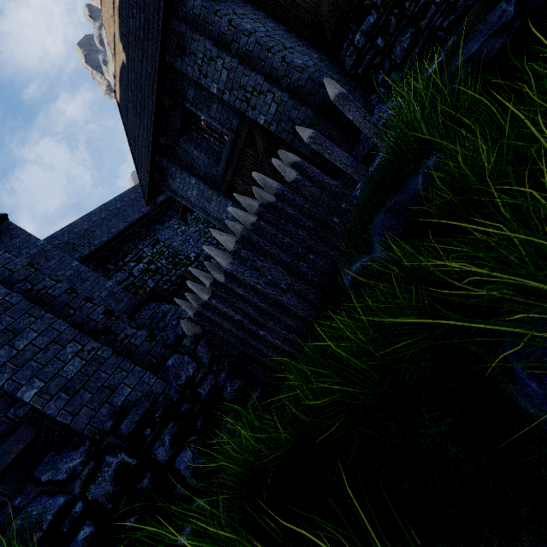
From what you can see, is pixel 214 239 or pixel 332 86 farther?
pixel 214 239

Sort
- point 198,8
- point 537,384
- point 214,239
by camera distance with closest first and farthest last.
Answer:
point 537,384
point 198,8
point 214,239

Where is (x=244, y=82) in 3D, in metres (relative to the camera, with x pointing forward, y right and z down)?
(6.97, -0.75, -4.87)

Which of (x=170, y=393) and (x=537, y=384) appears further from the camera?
(x=170, y=393)

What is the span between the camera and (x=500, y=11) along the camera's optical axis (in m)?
3.32

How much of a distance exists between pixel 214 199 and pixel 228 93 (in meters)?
3.39

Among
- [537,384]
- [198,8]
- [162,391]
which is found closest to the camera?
[537,384]

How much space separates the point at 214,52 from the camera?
6.78 metres

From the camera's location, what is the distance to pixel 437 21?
6.67m

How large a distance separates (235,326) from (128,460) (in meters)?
2.22

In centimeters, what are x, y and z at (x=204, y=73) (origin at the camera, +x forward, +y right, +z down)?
(718, -181, -524)

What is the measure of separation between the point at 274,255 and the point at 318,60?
6724mm

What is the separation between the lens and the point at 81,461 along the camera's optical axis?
322cm

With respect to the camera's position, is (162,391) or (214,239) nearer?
(162,391)

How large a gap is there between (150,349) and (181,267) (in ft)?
54.5

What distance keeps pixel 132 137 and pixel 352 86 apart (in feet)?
26.0

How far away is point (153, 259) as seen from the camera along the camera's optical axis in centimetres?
1970

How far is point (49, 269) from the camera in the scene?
396 inches

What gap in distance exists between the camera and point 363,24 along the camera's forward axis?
738 centimetres

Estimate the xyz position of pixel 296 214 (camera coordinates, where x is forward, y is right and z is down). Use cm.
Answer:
(447, 37, -96)

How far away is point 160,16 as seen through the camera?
6523 mm

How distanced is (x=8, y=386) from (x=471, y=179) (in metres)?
5.49

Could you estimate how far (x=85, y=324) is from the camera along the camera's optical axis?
429 cm
